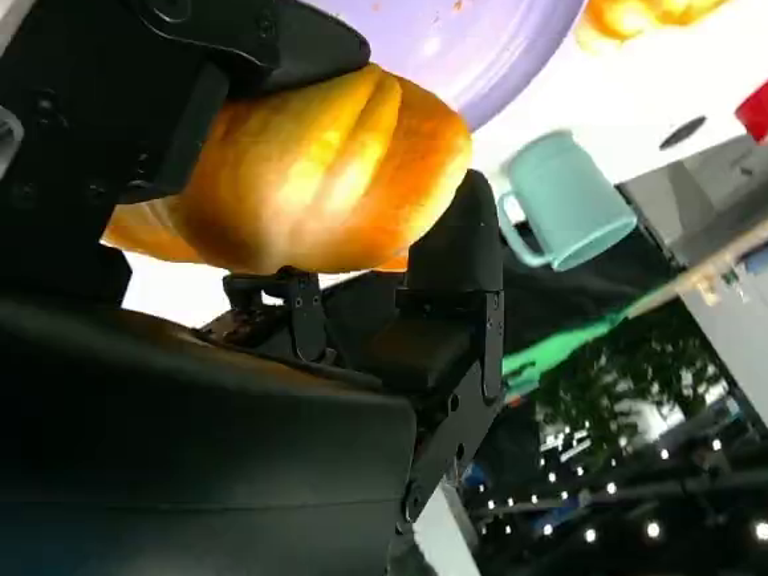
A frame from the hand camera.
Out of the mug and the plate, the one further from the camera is the mug.
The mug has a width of 91 millimeters.
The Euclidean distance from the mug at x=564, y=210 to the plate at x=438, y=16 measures 202 millimeters.
